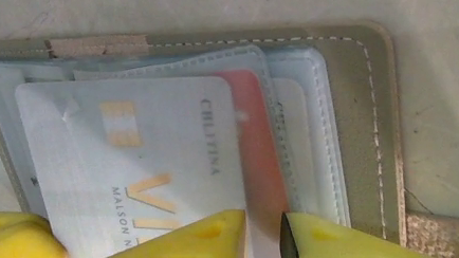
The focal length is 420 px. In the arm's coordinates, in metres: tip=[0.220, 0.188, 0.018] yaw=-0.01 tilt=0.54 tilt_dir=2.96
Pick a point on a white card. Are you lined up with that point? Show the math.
White card: pixel (128, 168)
Where the gripper would land: (267, 232)
Gap right in the image ~ -0.033 m
Gap up in the image ~ 0.011 m
Image right, in the arm's axes = (cos(yaw), sin(yaw)) = (cos(-0.01), sin(-0.01)) = (1.000, -0.010)
Image up, in the arm's axes = (-sin(yaw), cos(yaw)) = (0.010, 1.000)
Move = gap right * image right + gap up * image up = -0.033 * (1.000, -0.010) + 0.011 * (0.010, 1.000) = (-0.033, 0.011) m
New position = tip + move = (0.220, 0.188) + (-0.033, 0.011) = (0.187, 0.199) m
Distance to move = sqrt((-0.033)**2 + 0.011**2) = 0.035 m
Lined up (within 0.02 m)? 0.035 >= 0.02, so no
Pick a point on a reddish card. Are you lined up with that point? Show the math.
Reddish card: pixel (260, 137)
Where the gripper would land: (267, 232)
Gap right in the image ~ -0.002 m
Gap up in the image ~ 0.023 m
Image right, in the arm's axes = (cos(yaw), sin(yaw)) = (cos(-0.01), sin(-0.01)) = (1.000, -0.010)
Image up, in the arm's axes = (-sin(yaw), cos(yaw)) = (0.010, 1.000)
Move = gap right * image right + gap up * image up = -0.002 * (1.000, -0.010) + 0.023 * (0.010, 1.000) = (-0.002, 0.023) m
New position = tip + move = (0.220, 0.188) + (-0.002, 0.023) = (0.218, 0.211) m
Distance to move = sqrt((-0.002)**2 + 0.023**2) = 0.023 m
Lined up (within 0.02 m)? 0.023 >= 0.02, so no
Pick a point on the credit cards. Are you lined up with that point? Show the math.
Credit cards: pixel (191, 137)
Where the gripper would land: (267, 232)
Gap right in the image ~ -0.017 m
Gap up in the image ~ 0.022 m
Image right, in the arm's axes = (cos(yaw), sin(yaw)) = (cos(-0.01), sin(-0.01)) = (1.000, -0.010)
Image up, in the arm's axes = (-sin(yaw), cos(yaw)) = (0.010, 1.000)
Move = gap right * image right + gap up * image up = -0.017 * (1.000, -0.010) + 0.022 * (0.010, 1.000) = (-0.017, 0.022) m
New position = tip + move = (0.220, 0.188) + (-0.017, 0.022) = (0.203, 0.210) m
Distance to move = sqrt((-0.017)**2 + 0.022**2) = 0.028 m
Lined up (within 0.02 m)? 0.028 >= 0.02, so no
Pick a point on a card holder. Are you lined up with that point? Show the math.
Card holder: pixel (377, 116)
Where the gripper would land: (267, 232)
Gap right in the image ~ 0.019 m
Gap up in the image ~ 0.029 m
Image right, in the arm's axes = (cos(yaw), sin(yaw)) = (cos(-0.01), sin(-0.01)) = (1.000, -0.010)
Image up, in the arm's axes = (-sin(yaw), cos(yaw)) = (0.010, 1.000)
Move = gap right * image right + gap up * image up = 0.019 * (1.000, -0.010) + 0.029 * (0.010, 1.000) = (0.019, 0.029) m
New position = tip + move = (0.220, 0.188) + (0.019, 0.029) = (0.239, 0.217) m
Distance to move = sqrt(0.019**2 + 0.029**2) = 0.035 m
Lined up (within 0.02 m)? 0.035 >= 0.02, so no
